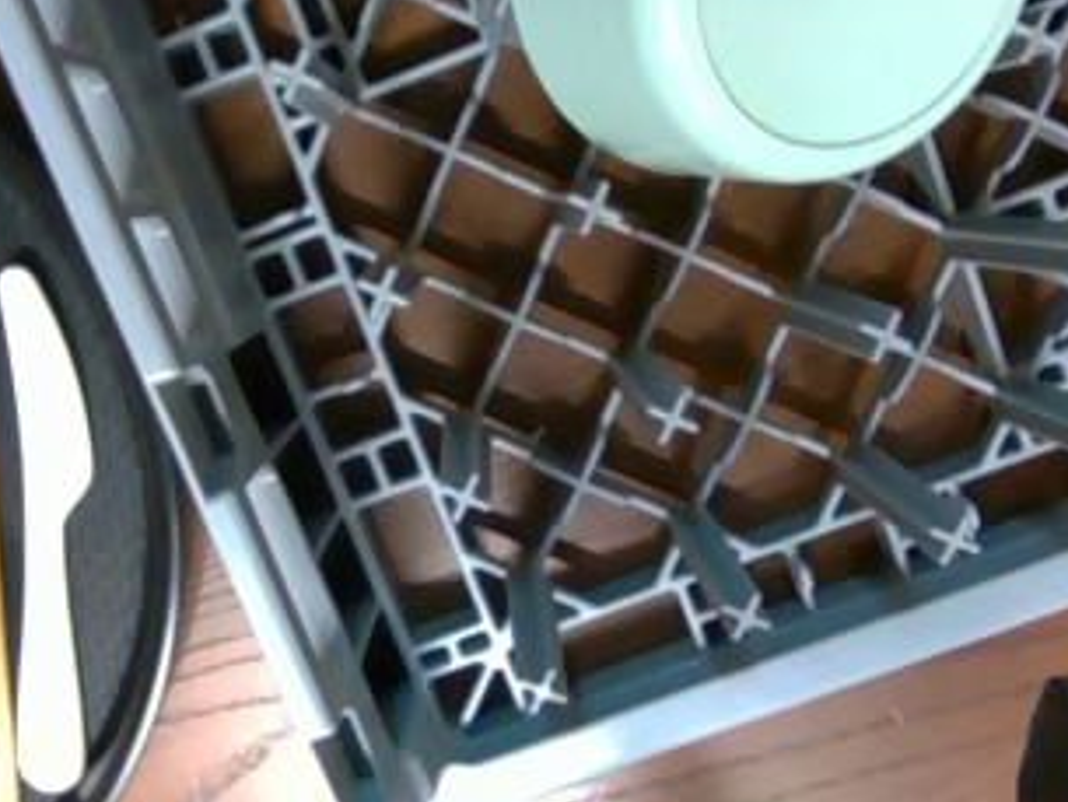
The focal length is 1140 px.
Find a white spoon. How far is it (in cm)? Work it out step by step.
Position in the image: (47, 383)
Edge pixels: (41, 283), (64, 791)
Span in pixels = √((64 - 41)² + (791 - 283)²) = 509 px
Actual span ≈ 17.0 cm
Depth = focal length × actual span / span in pixels = 1140 × 17.0 / 509 = 38.1 cm
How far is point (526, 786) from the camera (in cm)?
35.2
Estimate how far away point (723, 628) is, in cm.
35.7
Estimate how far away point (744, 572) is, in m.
0.334
